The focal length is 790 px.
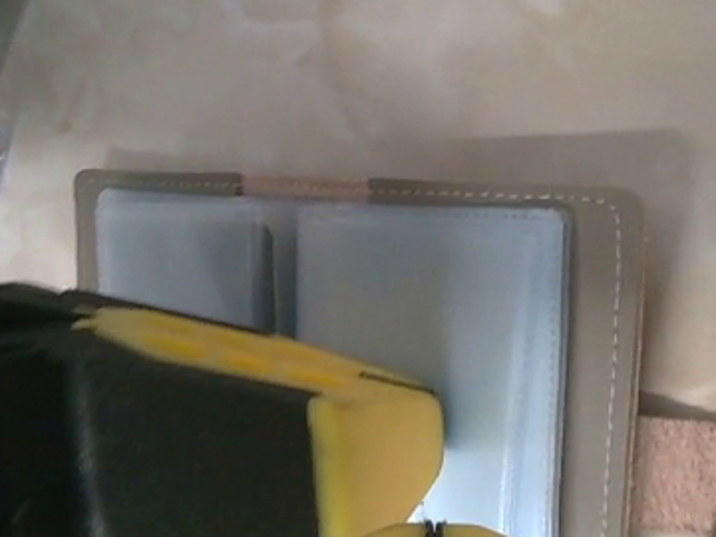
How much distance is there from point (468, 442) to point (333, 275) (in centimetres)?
4.6

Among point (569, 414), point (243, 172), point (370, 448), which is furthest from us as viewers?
point (243, 172)

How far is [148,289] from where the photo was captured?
205mm

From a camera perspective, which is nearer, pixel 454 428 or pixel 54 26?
pixel 454 428

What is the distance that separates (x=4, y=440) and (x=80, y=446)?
0.010 metres

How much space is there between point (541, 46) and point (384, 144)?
0.132ft

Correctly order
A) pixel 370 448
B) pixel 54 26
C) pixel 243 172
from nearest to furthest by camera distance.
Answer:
pixel 370 448, pixel 243 172, pixel 54 26

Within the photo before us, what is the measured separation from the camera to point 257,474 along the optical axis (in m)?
0.113

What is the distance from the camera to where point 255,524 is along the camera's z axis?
113mm

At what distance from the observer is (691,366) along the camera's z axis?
133 millimetres

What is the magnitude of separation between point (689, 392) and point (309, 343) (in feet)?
0.260

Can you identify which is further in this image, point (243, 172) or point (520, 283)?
point (243, 172)

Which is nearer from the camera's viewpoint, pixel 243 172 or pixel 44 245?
pixel 243 172

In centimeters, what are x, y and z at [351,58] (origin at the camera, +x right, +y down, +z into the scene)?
(-0.1, -4.6, 17.2)

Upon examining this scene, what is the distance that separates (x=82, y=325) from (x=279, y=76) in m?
0.084

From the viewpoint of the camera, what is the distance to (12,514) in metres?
0.106

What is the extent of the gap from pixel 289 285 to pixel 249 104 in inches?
1.86

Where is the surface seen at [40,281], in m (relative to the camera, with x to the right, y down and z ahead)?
(-0.097, 0.004, 0.250)

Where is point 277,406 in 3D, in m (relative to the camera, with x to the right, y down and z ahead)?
(-0.011, 0.020, 0.112)

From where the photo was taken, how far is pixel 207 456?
0.110 meters

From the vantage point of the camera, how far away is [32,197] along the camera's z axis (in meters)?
0.249

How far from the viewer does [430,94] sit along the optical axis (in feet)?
0.528

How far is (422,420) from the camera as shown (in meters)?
0.140
